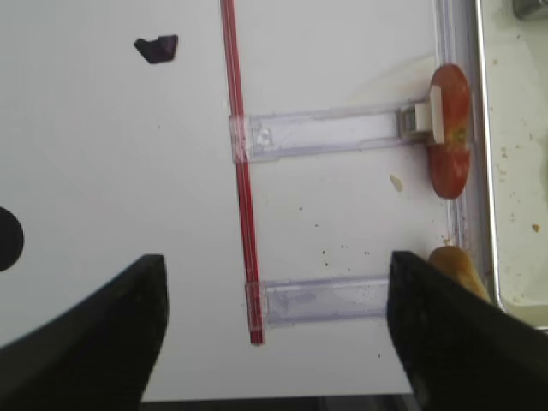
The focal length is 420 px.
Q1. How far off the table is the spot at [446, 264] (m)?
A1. 0.060

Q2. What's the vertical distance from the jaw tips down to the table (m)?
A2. 0.222

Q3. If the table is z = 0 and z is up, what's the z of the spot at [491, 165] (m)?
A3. 0.017

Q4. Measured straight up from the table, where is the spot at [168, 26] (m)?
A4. 0.000

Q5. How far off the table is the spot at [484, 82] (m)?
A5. 0.018

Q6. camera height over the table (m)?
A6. 0.341

